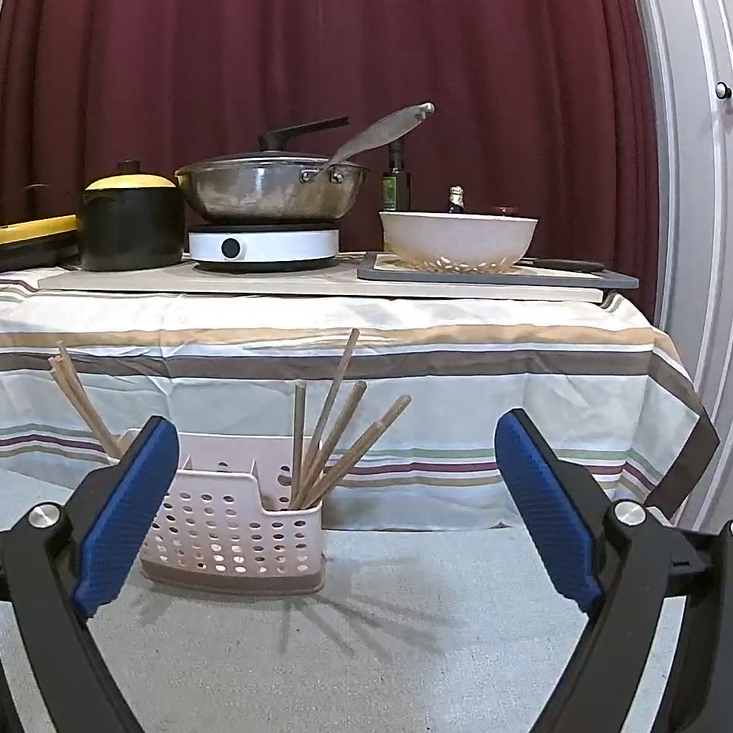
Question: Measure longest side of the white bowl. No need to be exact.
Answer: 21 centimetres

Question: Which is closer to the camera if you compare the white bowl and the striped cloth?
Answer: the striped cloth

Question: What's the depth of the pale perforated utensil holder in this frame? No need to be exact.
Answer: 35 centimetres

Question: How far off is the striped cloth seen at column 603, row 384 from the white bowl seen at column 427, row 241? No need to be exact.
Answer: 29 centimetres

